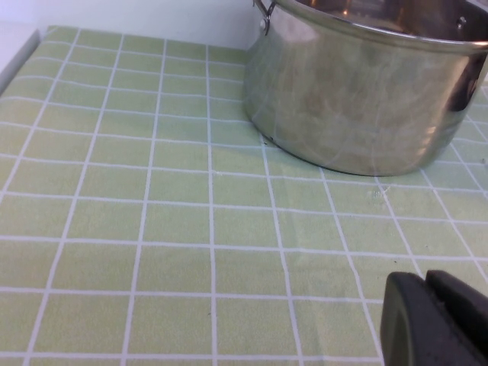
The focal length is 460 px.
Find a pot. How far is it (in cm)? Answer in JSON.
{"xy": [361, 87], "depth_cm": 34.8}
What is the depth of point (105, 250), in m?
0.302
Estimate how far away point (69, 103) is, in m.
0.430
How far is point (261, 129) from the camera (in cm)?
42.7
